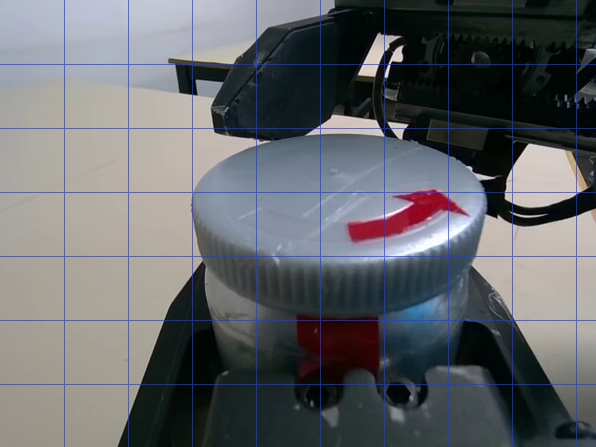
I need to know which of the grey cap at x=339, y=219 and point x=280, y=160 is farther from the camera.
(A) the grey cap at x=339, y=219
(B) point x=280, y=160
B

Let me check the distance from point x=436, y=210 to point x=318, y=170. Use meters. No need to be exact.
0.03 metres

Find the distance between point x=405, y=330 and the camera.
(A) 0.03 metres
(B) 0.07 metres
B

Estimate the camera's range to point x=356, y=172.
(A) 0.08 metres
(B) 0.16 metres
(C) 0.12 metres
A

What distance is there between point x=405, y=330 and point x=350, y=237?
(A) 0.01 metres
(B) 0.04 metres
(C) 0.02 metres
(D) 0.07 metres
C

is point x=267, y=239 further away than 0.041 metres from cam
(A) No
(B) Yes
B

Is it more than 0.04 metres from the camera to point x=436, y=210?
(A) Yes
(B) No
A

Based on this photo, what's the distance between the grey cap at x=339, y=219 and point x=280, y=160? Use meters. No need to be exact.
0.03 metres

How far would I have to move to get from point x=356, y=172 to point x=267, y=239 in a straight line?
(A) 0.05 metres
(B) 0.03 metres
B

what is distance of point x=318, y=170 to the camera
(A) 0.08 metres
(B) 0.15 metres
A

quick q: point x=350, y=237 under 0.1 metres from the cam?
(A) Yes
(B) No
A

